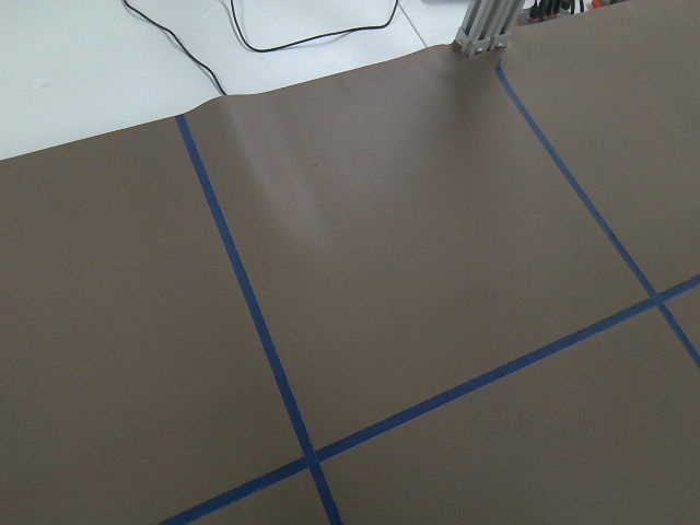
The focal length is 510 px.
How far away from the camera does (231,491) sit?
427mm

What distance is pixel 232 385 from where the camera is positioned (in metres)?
0.463

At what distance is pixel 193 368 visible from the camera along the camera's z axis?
46.5 cm

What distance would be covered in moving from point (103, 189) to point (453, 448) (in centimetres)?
43.3

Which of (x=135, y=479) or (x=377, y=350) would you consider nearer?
(x=135, y=479)

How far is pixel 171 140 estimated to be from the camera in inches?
22.12

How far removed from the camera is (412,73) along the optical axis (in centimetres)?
64.0

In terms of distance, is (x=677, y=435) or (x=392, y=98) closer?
(x=677, y=435)

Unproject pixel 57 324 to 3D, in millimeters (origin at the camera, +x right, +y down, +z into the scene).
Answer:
(-270, 54, 468)

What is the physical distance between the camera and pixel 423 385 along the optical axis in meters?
0.481

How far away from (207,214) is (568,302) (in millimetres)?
388

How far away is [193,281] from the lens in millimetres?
499

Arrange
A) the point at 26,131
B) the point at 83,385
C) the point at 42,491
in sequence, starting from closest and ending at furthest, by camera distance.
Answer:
the point at 42,491
the point at 83,385
the point at 26,131

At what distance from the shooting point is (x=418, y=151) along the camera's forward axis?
0.592m

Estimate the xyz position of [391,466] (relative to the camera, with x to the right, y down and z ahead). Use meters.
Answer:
(0.036, 0.177, 0.449)

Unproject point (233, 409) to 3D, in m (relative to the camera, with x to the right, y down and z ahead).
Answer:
(-0.104, 0.129, 0.454)

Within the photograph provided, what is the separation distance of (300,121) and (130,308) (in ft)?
0.915

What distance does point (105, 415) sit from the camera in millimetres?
441

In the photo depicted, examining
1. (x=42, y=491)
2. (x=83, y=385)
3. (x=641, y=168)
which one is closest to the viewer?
(x=42, y=491)

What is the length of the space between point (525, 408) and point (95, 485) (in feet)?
1.261

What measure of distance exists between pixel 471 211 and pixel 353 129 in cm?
16.7

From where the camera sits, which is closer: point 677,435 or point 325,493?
point 325,493

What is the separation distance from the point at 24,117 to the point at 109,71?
130 mm
